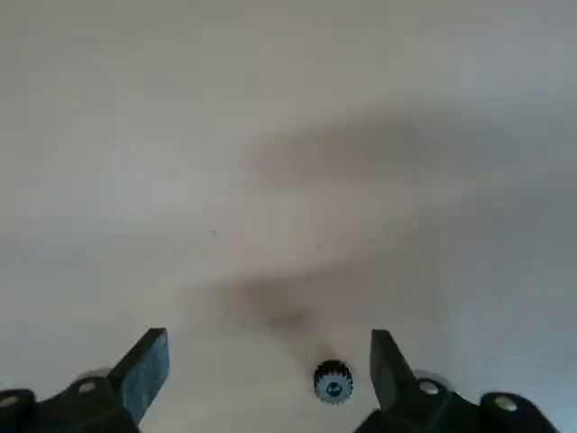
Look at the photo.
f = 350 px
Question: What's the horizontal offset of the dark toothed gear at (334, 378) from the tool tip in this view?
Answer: Right: 31 millimetres

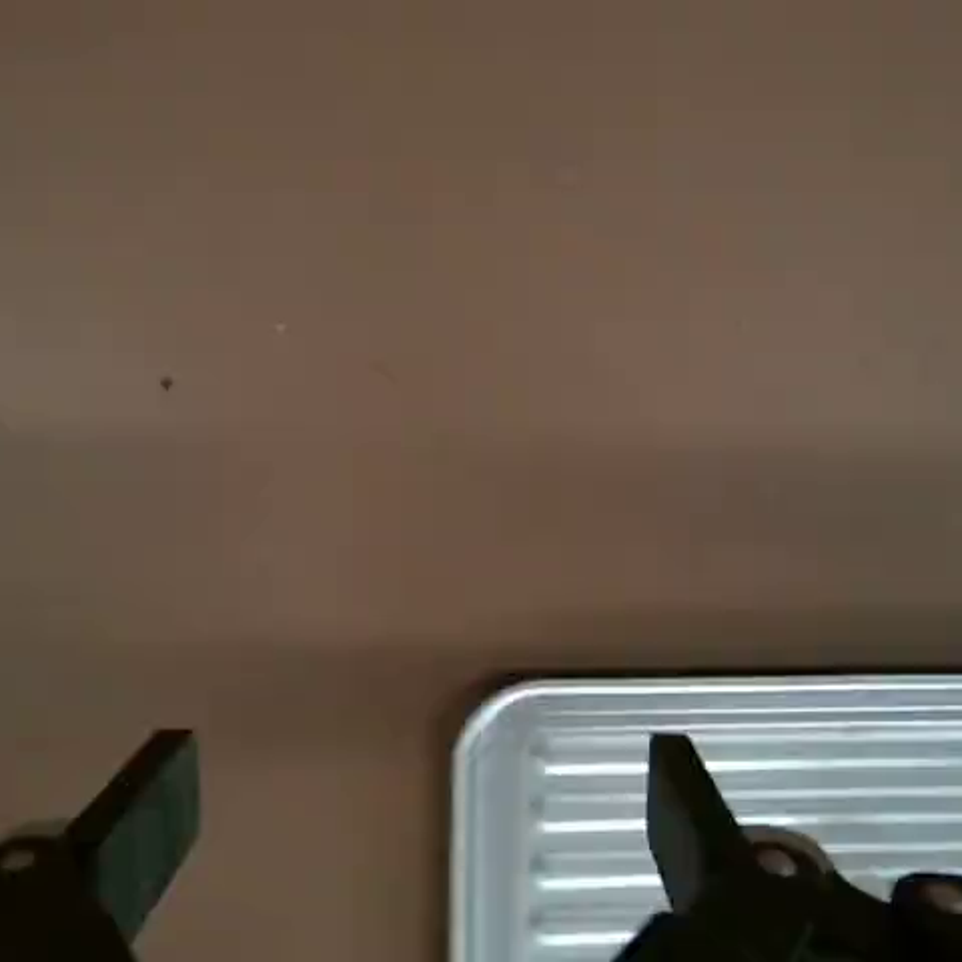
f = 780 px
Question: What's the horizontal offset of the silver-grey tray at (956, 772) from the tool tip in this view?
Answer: Right: 174 millimetres

